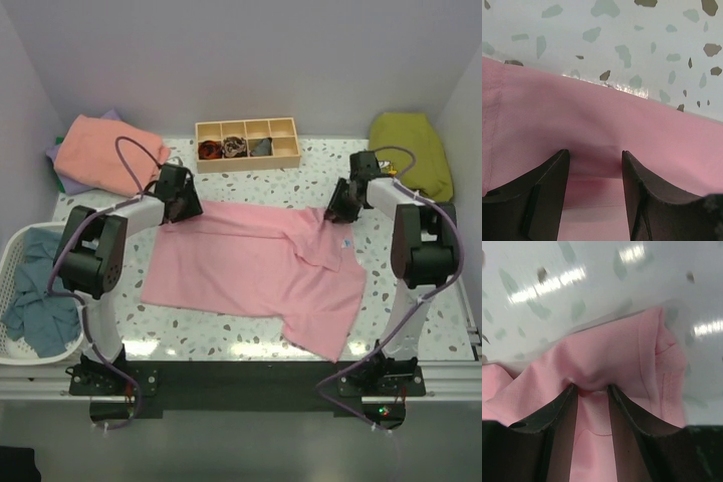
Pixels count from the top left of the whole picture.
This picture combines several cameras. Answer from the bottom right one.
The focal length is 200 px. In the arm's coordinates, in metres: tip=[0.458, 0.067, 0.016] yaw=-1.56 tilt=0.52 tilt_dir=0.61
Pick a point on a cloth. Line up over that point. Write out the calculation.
Cloth: at (595, 356)
Where the gripper would land: (592, 388)
Offset right in the image ≈ 0.003 m
Offset up in the image ≈ 0.028 m
Image right, in the arm's axes = (cos(yaw), sin(yaw)) = (cos(-1.56), sin(-1.56)) = (0.011, -1.000)
Image up, in the arm's axes = (-sin(yaw), cos(yaw)) = (1.000, 0.011)
Move = offset right × image right + offset up × image up = 0.003 × (0.011, -1.000) + 0.028 × (1.000, 0.011) = (0.028, -0.003) m
Goal = tip + move = (0.458, 0.067) + (0.028, -0.003) = (0.486, 0.064) m
Distance to move = √(0.028² + (-0.003)²) = 0.028 m
Lined up before moving (within 0.02 m)? 0.028 ≥ 0.02, so no
